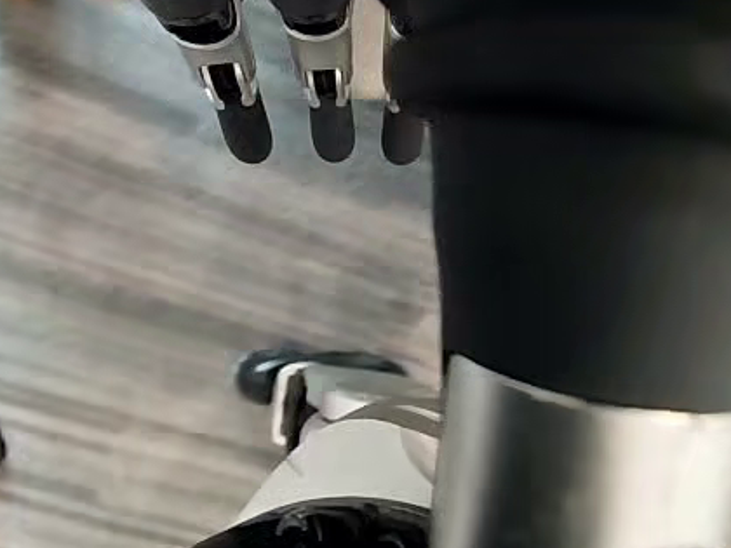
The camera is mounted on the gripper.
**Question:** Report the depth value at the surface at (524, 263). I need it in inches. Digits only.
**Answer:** 2.4

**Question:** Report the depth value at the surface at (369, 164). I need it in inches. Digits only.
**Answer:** 23.0

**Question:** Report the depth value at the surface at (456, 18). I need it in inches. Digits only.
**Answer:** 2.2

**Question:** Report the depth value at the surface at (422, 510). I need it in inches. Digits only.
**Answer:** 5.9

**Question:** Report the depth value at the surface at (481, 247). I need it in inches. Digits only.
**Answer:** 2.5

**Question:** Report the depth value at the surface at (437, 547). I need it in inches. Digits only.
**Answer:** 3.2

